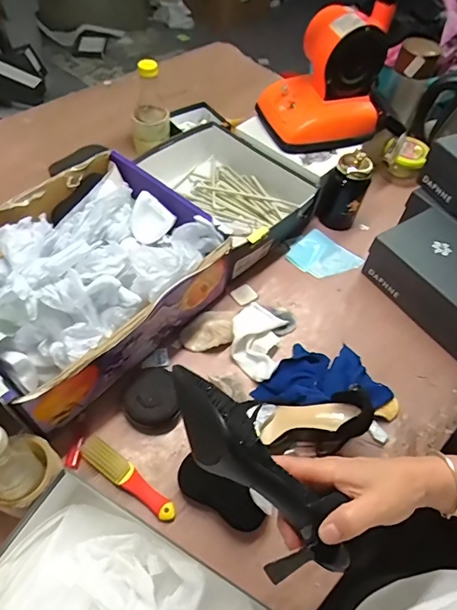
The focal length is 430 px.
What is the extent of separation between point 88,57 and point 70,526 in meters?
2.625

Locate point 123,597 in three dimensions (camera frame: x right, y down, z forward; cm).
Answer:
(-11.7, 32.8, 47.7)

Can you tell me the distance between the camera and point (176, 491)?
587 millimetres

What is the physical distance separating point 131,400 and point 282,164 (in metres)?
0.546

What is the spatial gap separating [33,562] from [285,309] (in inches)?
20.78

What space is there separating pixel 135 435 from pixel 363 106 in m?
0.776

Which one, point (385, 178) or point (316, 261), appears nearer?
point (316, 261)

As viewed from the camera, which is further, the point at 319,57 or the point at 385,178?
the point at 385,178

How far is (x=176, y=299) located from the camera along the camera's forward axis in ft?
2.181

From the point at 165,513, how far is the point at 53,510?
0.475ft

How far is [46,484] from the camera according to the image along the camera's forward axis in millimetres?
516

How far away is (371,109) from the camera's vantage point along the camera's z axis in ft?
2.971

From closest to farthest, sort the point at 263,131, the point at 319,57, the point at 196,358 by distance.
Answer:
the point at 196,358
the point at 319,57
the point at 263,131

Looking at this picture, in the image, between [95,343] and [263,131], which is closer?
[95,343]

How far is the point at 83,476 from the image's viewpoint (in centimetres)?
60.4

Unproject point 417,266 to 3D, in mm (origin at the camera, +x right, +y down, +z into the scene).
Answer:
(321, -65, 742)

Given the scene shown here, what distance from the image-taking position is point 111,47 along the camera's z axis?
2.509 m

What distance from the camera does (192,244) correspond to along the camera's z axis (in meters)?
0.699

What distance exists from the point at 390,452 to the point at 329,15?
0.751 m

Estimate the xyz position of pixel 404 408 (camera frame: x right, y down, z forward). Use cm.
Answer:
(28.1, 16.6, 69.3)

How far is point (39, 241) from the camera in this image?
0.666 meters

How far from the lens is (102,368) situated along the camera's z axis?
1.998 feet

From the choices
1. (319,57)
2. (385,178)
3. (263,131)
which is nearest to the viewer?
(319,57)
